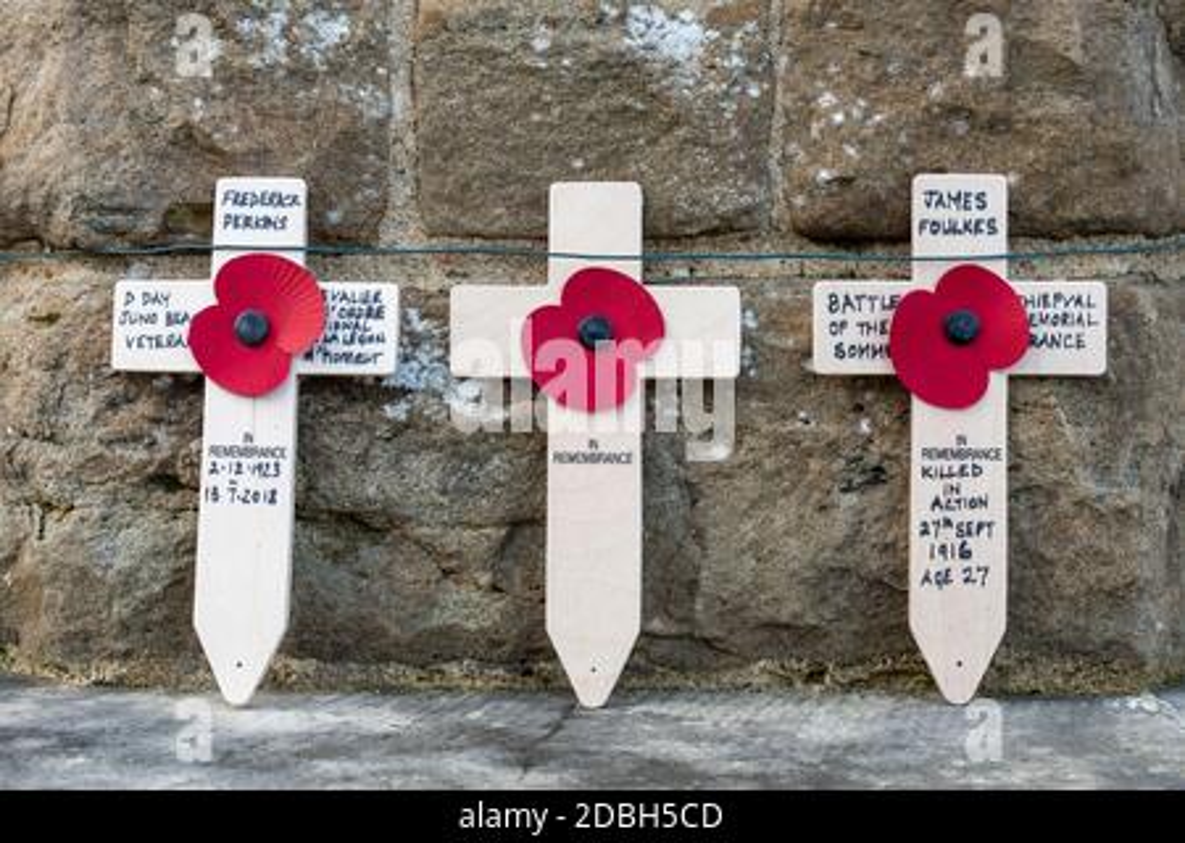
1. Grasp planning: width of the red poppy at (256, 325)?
Around 4.3 centimeters
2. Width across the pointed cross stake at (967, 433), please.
Around 8.6 centimeters
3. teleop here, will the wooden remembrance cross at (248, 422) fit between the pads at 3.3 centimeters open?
No
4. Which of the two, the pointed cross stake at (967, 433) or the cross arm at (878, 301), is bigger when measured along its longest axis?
The pointed cross stake
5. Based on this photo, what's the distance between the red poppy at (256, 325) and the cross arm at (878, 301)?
Around 18.4 centimeters
